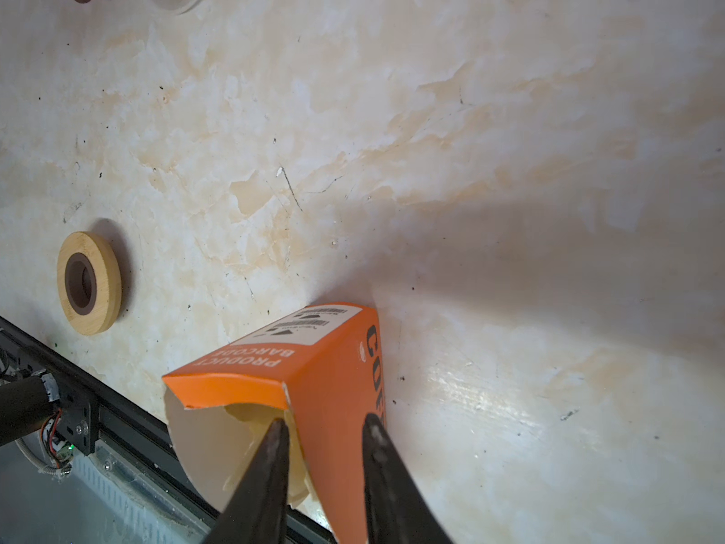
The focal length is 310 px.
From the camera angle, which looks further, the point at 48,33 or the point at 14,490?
the point at 14,490

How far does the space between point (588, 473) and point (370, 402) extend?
0.359 feet

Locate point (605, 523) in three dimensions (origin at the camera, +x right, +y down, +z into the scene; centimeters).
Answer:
(11.4, 11.2, 16.7)

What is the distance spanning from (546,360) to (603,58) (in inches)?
5.26

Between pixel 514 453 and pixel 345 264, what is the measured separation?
0.134 metres

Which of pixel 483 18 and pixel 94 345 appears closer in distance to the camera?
pixel 483 18

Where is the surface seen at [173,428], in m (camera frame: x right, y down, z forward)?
(-0.073, 0.056, 0.111)

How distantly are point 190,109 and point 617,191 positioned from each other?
0.288 meters

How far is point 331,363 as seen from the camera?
11.9cm

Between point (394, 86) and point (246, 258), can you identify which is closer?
point (394, 86)

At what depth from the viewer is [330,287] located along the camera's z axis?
0.678ft

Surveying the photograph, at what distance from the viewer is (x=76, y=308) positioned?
280mm

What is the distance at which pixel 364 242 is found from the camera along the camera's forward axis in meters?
0.195

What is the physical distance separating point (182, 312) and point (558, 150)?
293mm

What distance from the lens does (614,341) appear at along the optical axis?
0.520ft

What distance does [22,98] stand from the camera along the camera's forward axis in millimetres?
338

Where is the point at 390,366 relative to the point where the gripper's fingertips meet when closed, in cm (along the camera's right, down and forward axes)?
(3.0, 0.9, 10.2)

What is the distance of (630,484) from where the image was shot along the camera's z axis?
16.2 centimetres

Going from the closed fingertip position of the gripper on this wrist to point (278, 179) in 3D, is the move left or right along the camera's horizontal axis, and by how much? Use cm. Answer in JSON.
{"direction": "left", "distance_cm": 4.8}

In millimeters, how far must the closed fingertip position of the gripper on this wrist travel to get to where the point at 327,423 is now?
14

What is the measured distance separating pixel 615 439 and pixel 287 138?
239 mm

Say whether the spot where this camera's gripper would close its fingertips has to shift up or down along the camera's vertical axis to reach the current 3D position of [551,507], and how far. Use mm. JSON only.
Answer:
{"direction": "down", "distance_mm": 66}

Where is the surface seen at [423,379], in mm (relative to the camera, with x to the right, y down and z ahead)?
(35, 60, 191)

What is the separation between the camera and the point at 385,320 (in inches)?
7.69

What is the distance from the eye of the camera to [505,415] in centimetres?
17.8

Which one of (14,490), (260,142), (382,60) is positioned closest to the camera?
(382,60)

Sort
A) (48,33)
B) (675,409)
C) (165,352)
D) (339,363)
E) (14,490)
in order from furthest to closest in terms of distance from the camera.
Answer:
1. (14,490)
2. (48,33)
3. (165,352)
4. (675,409)
5. (339,363)
